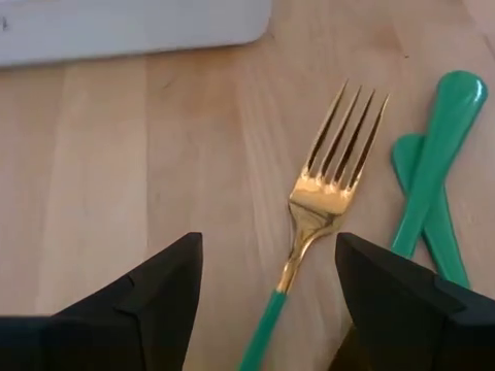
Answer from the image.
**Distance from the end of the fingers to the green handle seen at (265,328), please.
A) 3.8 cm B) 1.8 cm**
A)

